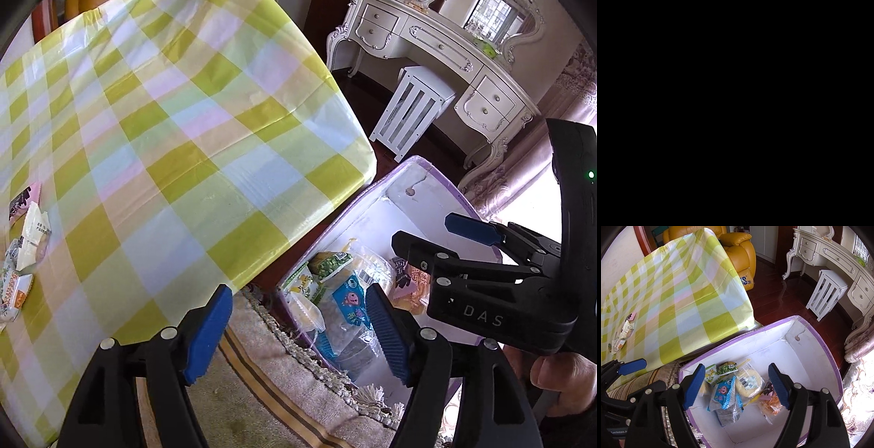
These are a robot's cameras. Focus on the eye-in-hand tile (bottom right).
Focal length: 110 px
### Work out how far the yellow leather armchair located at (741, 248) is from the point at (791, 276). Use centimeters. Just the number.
97.9

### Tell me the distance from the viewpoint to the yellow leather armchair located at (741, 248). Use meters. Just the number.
0.724

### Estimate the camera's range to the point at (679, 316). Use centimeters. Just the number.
21.4

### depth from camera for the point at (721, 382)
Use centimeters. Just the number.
24.1

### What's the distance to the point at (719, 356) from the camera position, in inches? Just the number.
9.1

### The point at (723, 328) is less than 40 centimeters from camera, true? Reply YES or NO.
YES.

